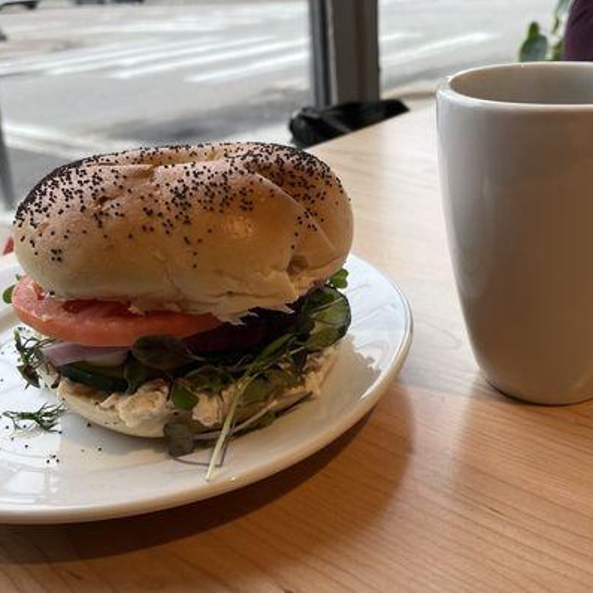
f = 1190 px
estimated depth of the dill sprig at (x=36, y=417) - 41 centimeters.
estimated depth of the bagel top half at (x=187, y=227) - 38 centimeters.
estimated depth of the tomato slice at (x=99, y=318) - 39 centimeters.
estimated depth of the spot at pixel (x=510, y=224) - 38 centimeters.
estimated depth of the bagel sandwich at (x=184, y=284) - 38 centimeters.
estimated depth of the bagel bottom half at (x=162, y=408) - 38 centimeters.
